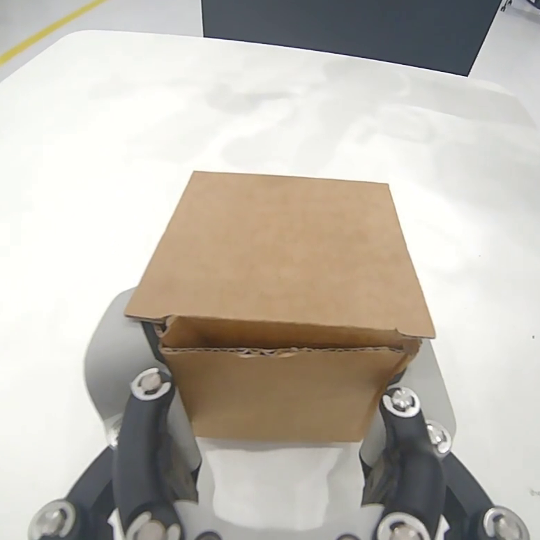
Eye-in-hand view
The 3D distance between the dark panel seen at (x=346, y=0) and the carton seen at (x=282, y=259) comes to 102 centimetres.
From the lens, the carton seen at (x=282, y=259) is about 11 centimetres away.
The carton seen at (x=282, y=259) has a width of 8 centimetres.
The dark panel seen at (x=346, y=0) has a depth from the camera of 77 centimetres.
